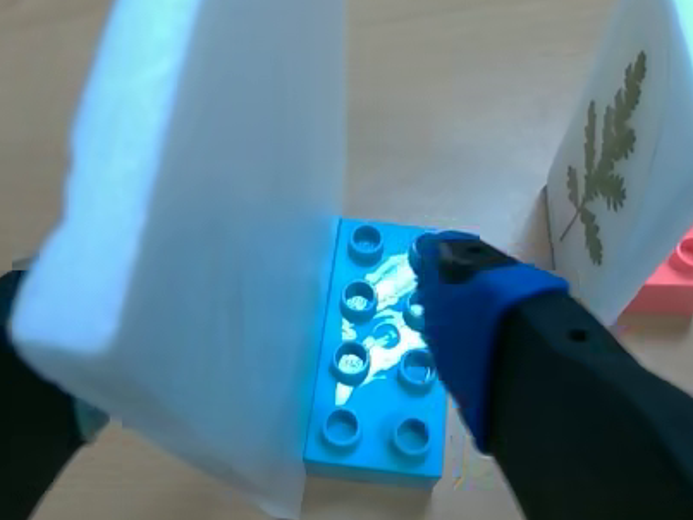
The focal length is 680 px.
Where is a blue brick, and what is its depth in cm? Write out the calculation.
Location: (379, 396)
Edges: (370, 481), (402, 227)
Span in the image = sqrt((402 - 370)^2 + (481 - 227)^2) = 256 px
True span ≈ 6.7 cm
Depth = focal length * true span / span in the image = 680 * 6.7 / 256 = 17.8 cm
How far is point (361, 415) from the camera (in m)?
0.17
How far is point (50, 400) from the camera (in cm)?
10.5
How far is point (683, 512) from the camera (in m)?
0.07
